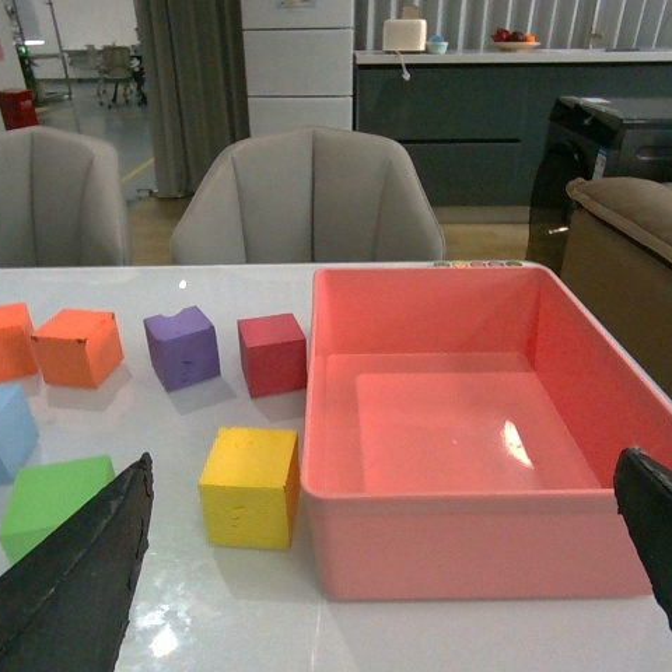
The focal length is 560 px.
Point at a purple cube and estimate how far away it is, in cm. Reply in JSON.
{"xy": [182, 343], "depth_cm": 55.9}
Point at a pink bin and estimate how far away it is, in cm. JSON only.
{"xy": [475, 409], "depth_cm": 53.7}
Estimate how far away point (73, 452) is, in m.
0.502
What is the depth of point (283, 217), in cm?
106.0
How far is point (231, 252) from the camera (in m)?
1.031
